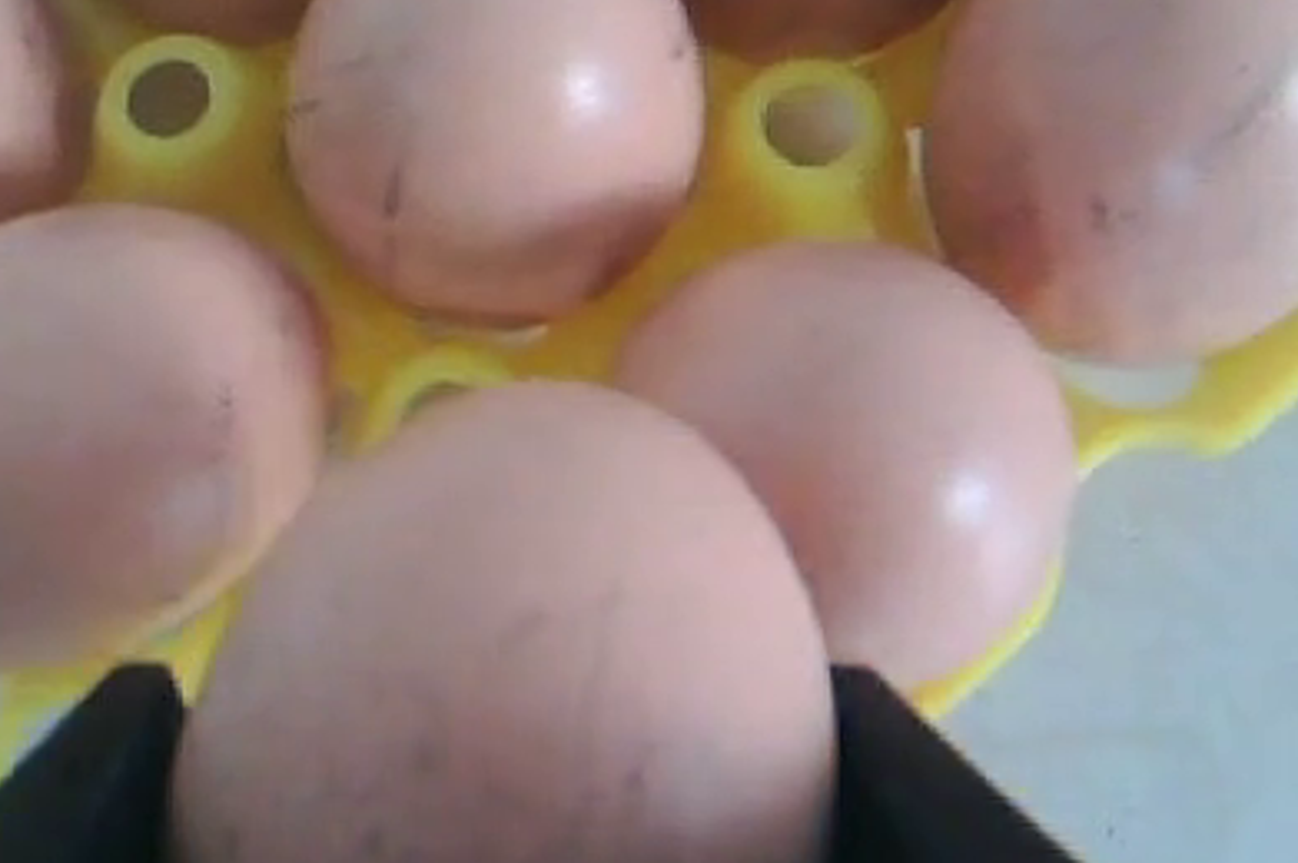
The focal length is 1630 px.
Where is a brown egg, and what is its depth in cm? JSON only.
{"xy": [502, 804], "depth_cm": 9.0}
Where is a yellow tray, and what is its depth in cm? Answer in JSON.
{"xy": [187, 117], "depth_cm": 18.0}
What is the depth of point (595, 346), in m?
0.17
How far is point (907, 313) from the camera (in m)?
0.13
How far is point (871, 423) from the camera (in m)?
0.13
